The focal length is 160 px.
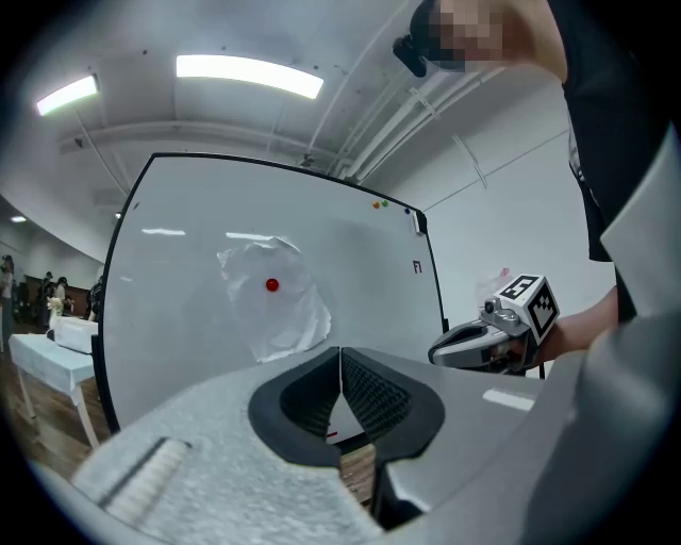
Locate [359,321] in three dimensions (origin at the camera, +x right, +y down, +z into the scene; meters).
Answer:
(0.056, 0.153, 0.466)

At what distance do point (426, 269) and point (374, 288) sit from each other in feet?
1.101

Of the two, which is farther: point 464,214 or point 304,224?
point 464,214

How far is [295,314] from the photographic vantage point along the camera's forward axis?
1.273 feet

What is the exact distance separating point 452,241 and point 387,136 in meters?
1.234

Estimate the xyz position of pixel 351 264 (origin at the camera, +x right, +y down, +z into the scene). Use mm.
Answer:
(36, -21, 508)

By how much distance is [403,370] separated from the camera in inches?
2.61

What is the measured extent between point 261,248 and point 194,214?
0.218 meters

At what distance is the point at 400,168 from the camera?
1.736 metres

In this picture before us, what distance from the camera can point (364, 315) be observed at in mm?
480

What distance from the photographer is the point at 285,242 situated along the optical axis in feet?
1.364

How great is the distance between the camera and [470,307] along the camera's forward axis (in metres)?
1.047

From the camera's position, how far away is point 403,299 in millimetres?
574

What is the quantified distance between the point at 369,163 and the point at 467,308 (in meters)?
1.816

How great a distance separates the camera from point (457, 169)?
116.7 cm

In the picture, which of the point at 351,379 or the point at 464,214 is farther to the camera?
the point at 464,214

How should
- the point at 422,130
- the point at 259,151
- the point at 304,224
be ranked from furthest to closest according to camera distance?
the point at 259,151
the point at 422,130
the point at 304,224

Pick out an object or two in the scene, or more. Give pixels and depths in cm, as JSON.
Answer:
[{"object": "paper", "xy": [273, 299], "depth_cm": 37.6}]
